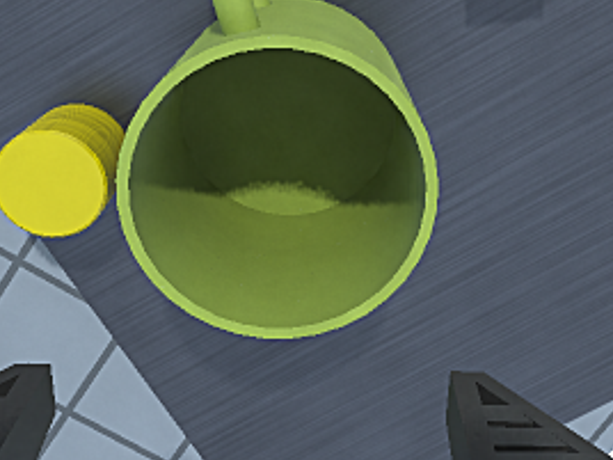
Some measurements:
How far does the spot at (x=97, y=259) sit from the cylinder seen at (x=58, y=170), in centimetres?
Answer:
5.8
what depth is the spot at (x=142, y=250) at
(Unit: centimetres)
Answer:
21.5
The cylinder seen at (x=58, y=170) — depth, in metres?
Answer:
0.261
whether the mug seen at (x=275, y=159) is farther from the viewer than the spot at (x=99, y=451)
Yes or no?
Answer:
no
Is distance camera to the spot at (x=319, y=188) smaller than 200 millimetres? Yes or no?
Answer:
no
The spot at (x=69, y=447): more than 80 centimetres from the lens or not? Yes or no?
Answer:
no
